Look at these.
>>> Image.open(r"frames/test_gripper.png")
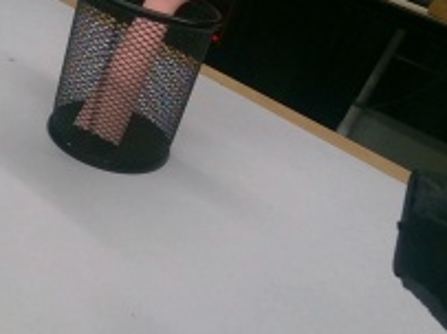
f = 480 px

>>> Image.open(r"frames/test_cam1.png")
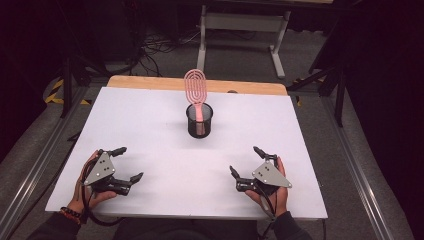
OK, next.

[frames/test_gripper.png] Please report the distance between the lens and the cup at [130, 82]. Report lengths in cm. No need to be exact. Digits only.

26

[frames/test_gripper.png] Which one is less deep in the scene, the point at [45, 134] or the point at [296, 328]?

point at [296, 328]

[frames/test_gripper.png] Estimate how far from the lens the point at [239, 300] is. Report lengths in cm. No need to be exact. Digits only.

23

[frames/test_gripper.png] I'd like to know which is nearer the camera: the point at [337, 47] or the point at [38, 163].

point at [38, 163]

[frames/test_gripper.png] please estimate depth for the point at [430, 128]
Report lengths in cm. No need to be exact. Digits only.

170

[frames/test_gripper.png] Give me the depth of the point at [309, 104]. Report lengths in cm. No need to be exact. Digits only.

179

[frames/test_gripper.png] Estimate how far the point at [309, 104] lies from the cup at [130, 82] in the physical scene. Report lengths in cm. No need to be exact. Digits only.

158

